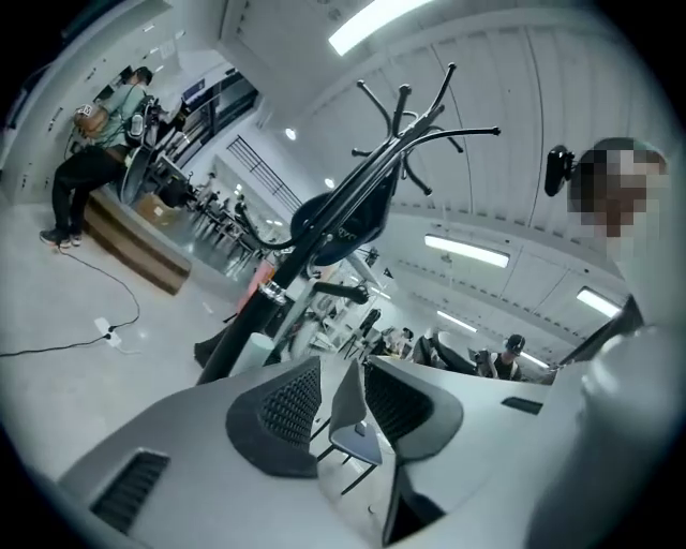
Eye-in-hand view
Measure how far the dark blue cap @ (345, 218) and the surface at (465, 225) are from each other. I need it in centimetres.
215.0 centimetres
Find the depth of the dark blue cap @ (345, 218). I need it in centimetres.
26.4 centimetres
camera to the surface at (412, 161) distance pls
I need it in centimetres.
164.3 centimetres
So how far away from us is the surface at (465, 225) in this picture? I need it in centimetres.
168.9 centimetres
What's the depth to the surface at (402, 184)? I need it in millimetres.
2066 millimetres
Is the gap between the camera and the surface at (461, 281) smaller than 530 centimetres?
yes
